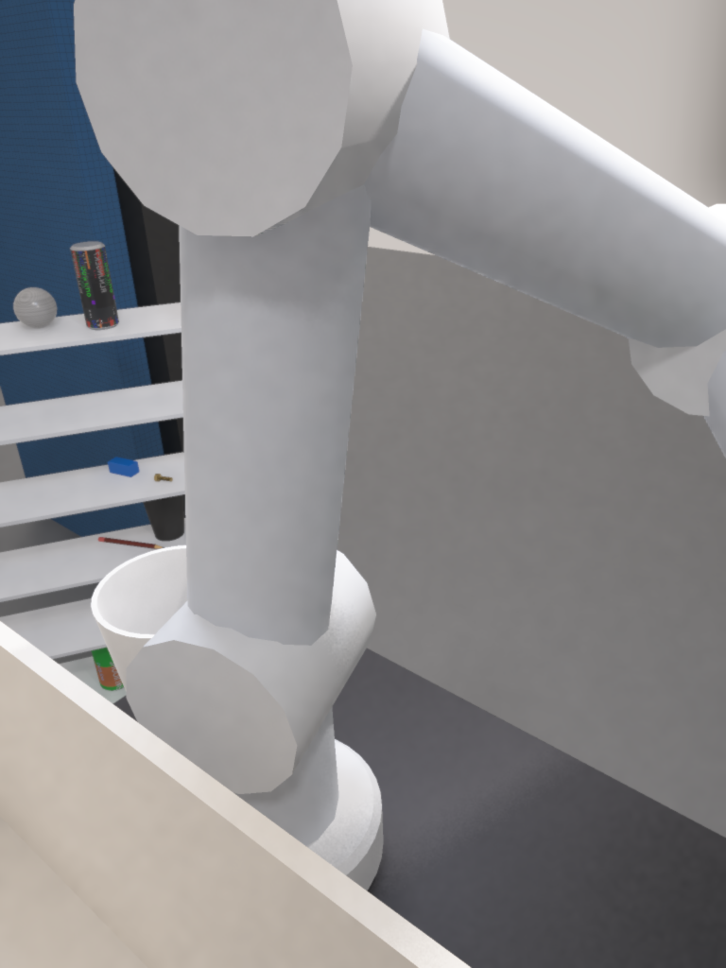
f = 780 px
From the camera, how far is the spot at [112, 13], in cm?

20.1 centimeters, roughly.

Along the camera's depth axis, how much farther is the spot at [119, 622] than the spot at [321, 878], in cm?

The gap is 24.6 centimeters.

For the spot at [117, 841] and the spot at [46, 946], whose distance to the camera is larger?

Probably the spot at [46, 946].

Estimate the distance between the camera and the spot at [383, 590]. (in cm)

The camera is 187.8 centimeters from the spot at [383, 590].

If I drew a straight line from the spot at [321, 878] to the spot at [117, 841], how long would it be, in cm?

Roughly 13.7 centimeters.

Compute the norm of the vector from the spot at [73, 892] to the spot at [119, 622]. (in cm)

Estimated: 14.3 centimeters.

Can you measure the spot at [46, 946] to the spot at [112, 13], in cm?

It's about 39.6 centimeters.

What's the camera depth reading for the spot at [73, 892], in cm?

Roughly 39.9 centimeters.

